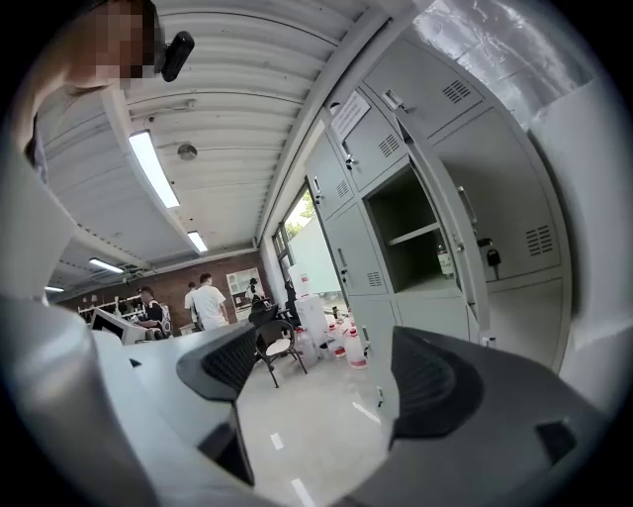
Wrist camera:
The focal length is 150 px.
The spot at pixel (300, 225) is at a depth of 9.2 ft.
The spot at pixel (424, 312) is at a depth of 1.5 ft.
The spot at pixel (301, 228) is at a depth of 9.1 ft.
The spot at pixel (355, 342) is at a depth of 4.0 ft.
The spot at pixel (258, 381) is at a depth of 5.1 ft.
The spot at pixel (361, 354) is at a depth of 3.9 ft.
Relative to the camera, the spot at pixel (194, 262) sits at a depth of 12.2 ft.
